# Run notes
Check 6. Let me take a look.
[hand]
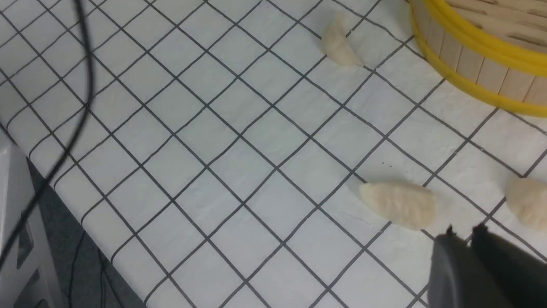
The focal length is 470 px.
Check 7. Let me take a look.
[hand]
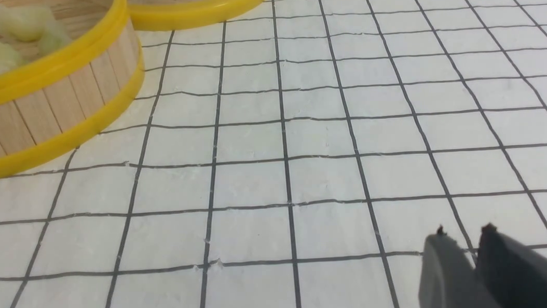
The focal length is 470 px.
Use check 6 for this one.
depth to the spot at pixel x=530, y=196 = 13 inches
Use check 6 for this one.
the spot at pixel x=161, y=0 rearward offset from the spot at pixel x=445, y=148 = 5 inches
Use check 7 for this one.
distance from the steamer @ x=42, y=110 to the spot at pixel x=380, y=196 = 9 inches
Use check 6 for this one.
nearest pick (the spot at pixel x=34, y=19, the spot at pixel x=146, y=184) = the spot at pixel x=146, y=184
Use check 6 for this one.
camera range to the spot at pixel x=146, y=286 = 14 inches
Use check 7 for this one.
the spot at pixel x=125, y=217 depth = 11 inches
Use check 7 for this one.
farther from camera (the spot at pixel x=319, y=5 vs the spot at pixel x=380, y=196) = the spot at pixel x=319, y=5
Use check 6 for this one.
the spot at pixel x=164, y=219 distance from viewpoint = 15 inches
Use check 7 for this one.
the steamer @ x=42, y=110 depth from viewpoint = 12 inches
